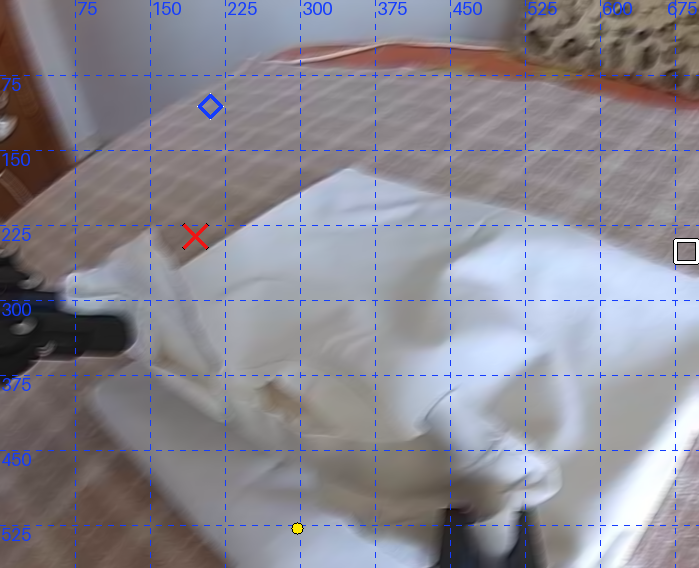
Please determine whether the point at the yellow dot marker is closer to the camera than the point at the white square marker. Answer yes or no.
yes
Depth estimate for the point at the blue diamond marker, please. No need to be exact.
roughly 0.61 m
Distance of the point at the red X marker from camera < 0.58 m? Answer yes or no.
yes
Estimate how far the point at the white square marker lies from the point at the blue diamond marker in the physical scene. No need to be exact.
roughly 0.50 m
